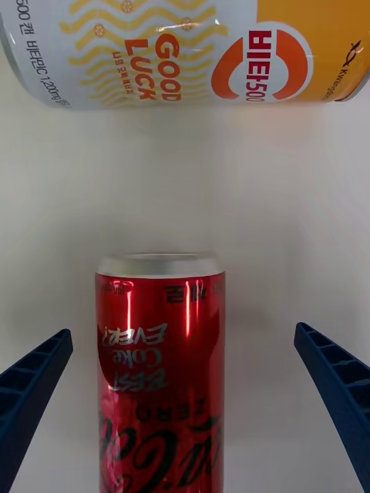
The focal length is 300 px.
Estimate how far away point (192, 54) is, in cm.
10.3
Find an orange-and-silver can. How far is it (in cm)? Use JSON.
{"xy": [185, 49], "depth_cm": 10.2}
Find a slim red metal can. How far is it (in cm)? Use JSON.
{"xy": [160, 370], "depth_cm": 10.1}
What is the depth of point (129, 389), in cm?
10.3
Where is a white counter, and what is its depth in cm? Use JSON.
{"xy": [253, 200], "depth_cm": 15.0}
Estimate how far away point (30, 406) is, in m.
0.101
